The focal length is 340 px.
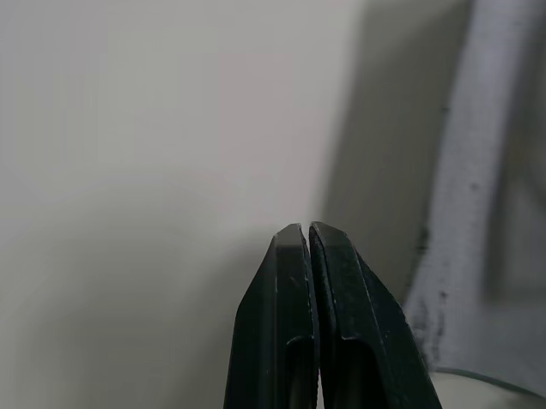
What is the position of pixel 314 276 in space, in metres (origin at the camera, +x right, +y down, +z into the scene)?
(0.009, 0.016, 0.075)

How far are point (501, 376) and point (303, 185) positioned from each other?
0.09 metres

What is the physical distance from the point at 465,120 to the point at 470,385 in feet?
0.29

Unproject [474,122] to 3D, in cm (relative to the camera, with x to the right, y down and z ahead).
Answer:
(7.1, -2.9, 11.8)

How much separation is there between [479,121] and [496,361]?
0.08 meters

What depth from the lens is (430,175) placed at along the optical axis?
0.12 metres

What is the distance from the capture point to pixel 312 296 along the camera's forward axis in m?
0.07

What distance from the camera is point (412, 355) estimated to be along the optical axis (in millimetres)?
57

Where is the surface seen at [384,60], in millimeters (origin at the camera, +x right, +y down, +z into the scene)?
(42, -55, 128)

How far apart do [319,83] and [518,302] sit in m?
0.10

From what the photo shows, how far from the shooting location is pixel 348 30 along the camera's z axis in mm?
134

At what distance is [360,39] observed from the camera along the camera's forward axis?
13.2 cm

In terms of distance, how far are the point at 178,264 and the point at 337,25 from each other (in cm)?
11.2

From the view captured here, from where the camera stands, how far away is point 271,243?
8.2cm

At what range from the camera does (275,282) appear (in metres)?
0.07

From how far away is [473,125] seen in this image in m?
0.12

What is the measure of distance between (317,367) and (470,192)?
85 mm

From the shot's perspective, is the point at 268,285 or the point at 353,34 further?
the point at 353,34

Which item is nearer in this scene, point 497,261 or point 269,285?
point 269,285

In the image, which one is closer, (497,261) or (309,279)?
(309,279)

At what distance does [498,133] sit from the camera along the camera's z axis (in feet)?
0.38
